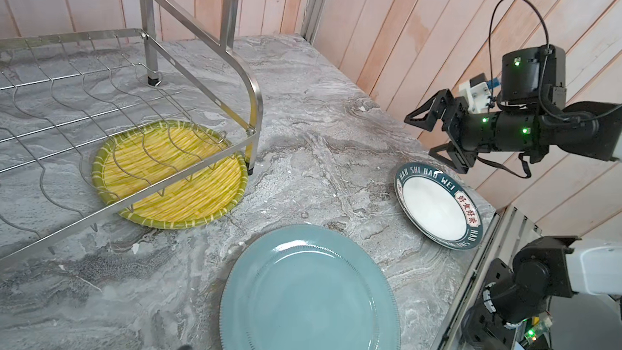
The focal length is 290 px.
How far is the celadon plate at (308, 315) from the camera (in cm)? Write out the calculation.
Actual size ≈ 21.7 cm
Opposite edges: (220, 327), (399, 327)
Apparent size = 399 - 220 = 179 px
Depth = focal length * actual size / apparent size = 290 * 21.7 / 179 = 35.2 cm
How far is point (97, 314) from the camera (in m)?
0.279
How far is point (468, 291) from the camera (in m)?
0.482
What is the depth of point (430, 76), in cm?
72.8
